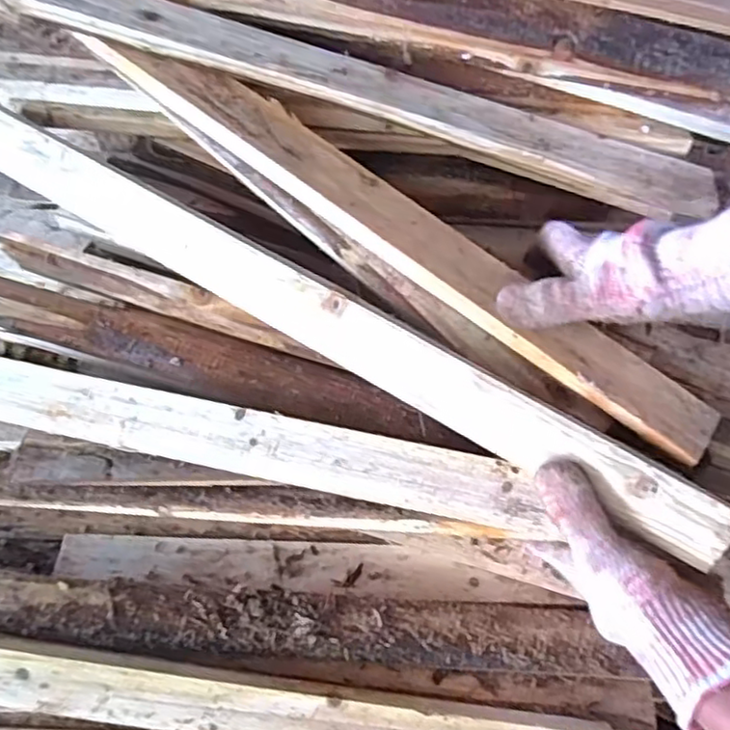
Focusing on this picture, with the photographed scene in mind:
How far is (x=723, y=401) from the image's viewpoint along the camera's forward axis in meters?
0.419

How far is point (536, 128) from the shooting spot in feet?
1.577

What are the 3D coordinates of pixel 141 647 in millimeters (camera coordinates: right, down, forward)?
(-140, 178, 426)

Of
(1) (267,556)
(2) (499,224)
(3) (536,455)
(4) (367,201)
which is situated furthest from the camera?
(2) (499,224)

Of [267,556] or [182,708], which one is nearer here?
[182,708]

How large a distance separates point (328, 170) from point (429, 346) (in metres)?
0.133

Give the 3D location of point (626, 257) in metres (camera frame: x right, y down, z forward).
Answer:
(0.148, -0.060, 0.381)

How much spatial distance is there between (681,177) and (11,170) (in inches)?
18.87

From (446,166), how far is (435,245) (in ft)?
0.516

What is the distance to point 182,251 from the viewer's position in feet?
1.515

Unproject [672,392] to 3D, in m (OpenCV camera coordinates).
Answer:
(0.183, 0.016, 0.394)

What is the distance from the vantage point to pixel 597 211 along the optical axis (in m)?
0.535

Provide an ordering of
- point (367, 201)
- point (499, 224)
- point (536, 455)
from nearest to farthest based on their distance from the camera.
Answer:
point (536, 455), point (367, 201), point (499, 224)

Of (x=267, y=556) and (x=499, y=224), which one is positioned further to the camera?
(x=499, y=224)

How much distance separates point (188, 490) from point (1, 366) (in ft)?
0.479

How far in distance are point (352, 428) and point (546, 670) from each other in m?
0.210

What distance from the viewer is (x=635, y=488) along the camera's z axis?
36.9cm

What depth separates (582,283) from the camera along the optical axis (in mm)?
390

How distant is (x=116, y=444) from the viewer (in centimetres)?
44.3

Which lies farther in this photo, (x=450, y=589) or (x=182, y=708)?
(x=450, y=589)

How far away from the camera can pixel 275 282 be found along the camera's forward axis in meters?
0.439

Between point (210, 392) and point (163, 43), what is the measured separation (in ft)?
0.755

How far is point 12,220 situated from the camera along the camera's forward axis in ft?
1.911
